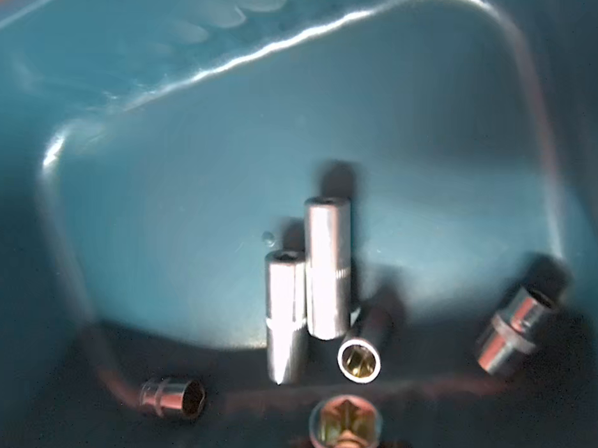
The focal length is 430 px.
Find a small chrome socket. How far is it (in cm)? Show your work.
Location: (366, 336)
Endpoints: (353, 381), (373, 306)
Size in the image = √((373 - 353)² + (381 - 306)²) = 78 px
Real size ≈ 2.7 cm
Distance = focal length × real size / size in the image = 430 × 2.7 / 78 = 14.9 cm
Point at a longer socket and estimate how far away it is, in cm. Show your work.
Location: (328, 211)
Endpoints: (327, 197), (328, 339)
Size in the image = √((328 - 327)² + (339 - 197)²) = 142 px
Real size ≈ 5.0 cm
Distance = focal length × real size / size in the image = 430 × 5.0 / 142 = 15.1 cm
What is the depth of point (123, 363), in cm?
21.4
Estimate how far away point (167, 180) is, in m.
0.185
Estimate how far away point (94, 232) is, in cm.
20.3
